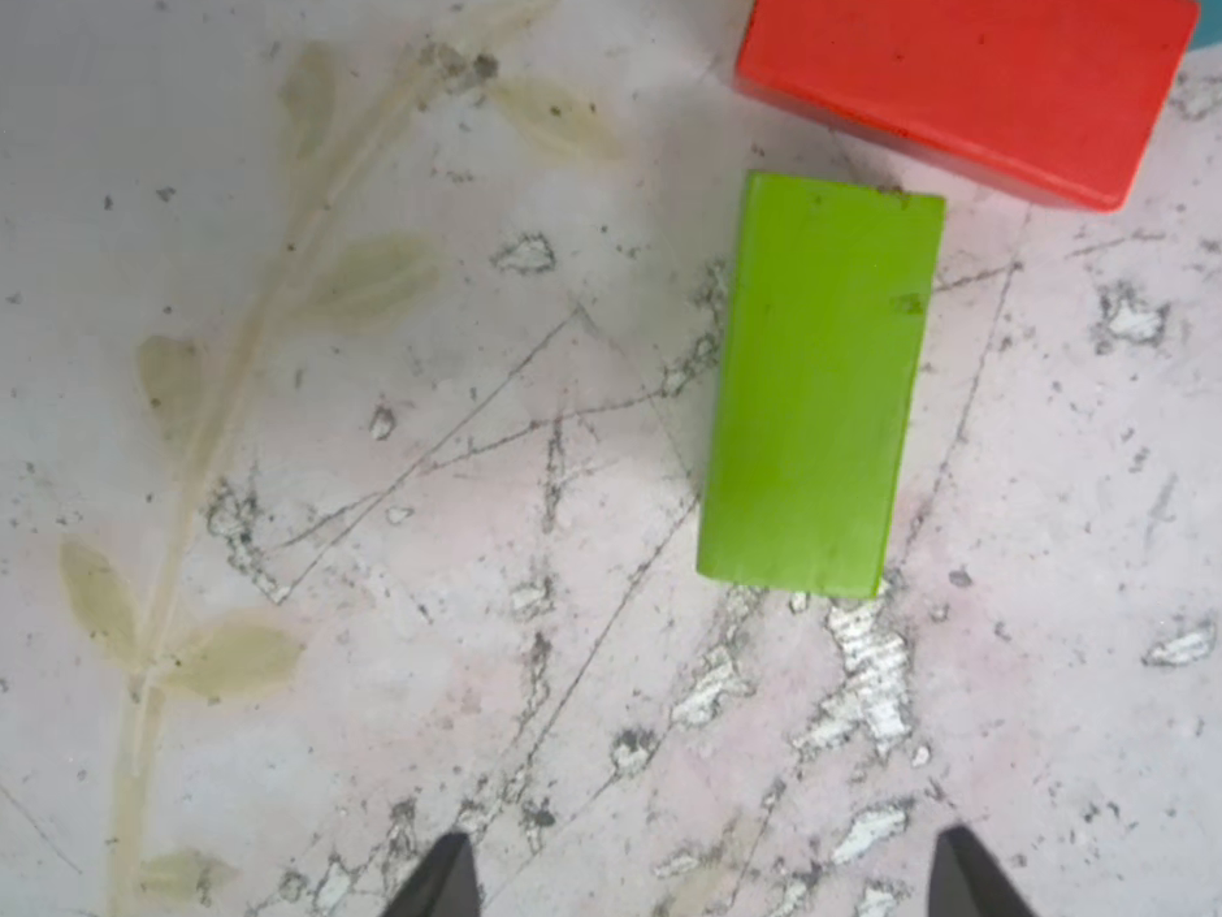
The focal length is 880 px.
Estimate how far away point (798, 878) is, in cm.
18.4
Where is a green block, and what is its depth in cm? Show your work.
Pixel: (817, 388)
Edge pixels: (787, 591), (847, 184)
Span in pixels = √((847 − 787)² + (591 − 184)²) = 411 px
Actual span ≈ 5.9 cm
Depth = focal length × actual span / span in pixels = 880 × 5.9 / 411 = 12.6 cm
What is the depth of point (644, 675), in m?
0.175
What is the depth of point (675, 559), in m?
0.170
